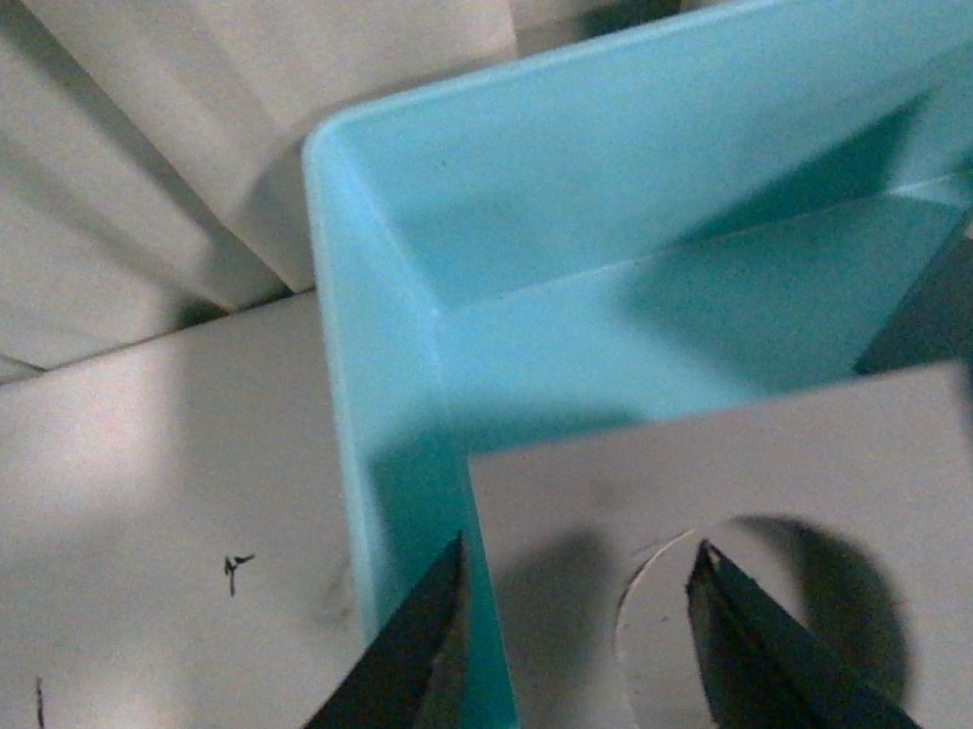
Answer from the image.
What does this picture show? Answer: It shows a close view of dark gripper fingers near a greyish object with a round shape on it, beside a light blue open bin on a pale surface.
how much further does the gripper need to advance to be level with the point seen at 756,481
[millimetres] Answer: ~31 mm
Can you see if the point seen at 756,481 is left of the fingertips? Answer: no
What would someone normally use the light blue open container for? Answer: It is normally used for holding or storing things.
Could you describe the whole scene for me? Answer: A light blue open bin sits on a pale surface that has a few small dark marks on it. A greyish flat-faced object with a round shape on it is at the lower right, and two dark gripper fingers reach in from the bottom edge. Pale, folded material, like a curtain, hangs behind the bin.
